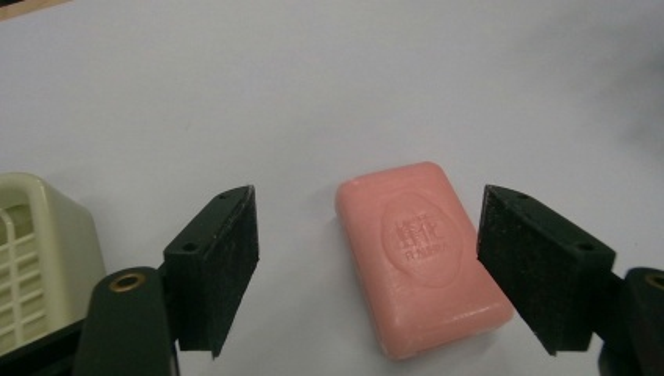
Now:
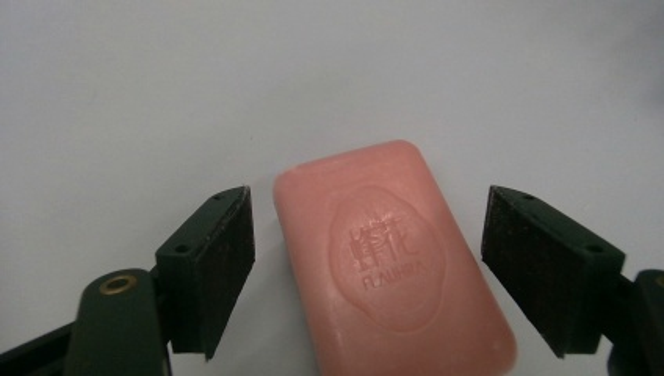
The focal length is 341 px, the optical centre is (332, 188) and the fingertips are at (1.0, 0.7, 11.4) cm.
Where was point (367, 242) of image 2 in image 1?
[408, 229]
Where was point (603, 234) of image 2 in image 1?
[592, 233]
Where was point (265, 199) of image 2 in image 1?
[330, 200]
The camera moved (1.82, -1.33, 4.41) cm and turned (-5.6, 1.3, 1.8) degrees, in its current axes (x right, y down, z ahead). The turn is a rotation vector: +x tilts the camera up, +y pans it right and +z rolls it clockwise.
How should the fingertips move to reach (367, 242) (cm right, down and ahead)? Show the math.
Same point in image 1: (408, 229)
Lens distortion: small
Without the rotation = (408, 229) rotated by (5.6, -1.3, -1.8) degrees = (400, 193)
Shift in y = 193 - 242 = -49 px
Pixels from centre = 193 - 188 = 5 px
Depth = (focal length × move down - pixels from centre × move ahead) / shift = (341 × (-1.33) - 5 × 4.41) / (-49) = (-453.53 - 22.05) / (-49) = -475.58 / (-49) = 9.7 cm
Right of the camera = (x - centre x) × depth / focal length = (367 - 332) × 9.7 / 341 = 1.0 cm
Down from the camera = (y - centre y) × depth / focal length = (242 - 188) × 9.7 / 341 = 1.5 cm
From the fingertips = (right, down, depth) - fingertips = (1.0, 1.5, 9.7) - (1.0, 0.7, 11.4) = (0.0, 0.8, -1.7) cm
Between the fingers? yes
